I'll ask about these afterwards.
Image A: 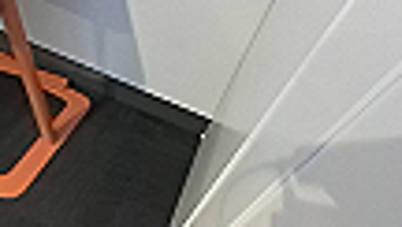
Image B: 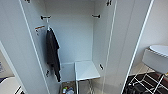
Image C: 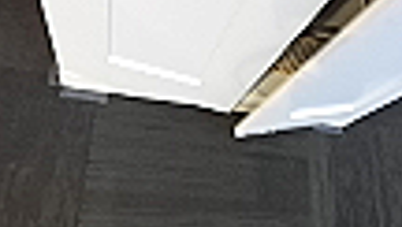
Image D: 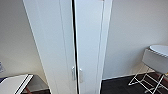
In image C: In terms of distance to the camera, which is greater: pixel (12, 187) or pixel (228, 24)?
pixel (12, 187)
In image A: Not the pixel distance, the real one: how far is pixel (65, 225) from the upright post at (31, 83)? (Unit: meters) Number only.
0.386
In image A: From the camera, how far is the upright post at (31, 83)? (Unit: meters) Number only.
0.862
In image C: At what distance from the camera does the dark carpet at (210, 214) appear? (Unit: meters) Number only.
0.805
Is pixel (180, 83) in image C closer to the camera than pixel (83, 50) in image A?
yes
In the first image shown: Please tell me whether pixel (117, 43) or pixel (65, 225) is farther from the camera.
pixel (117, 43)
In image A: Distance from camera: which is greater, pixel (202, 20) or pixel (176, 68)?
pixel (176, 68)
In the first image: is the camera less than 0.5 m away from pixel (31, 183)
no
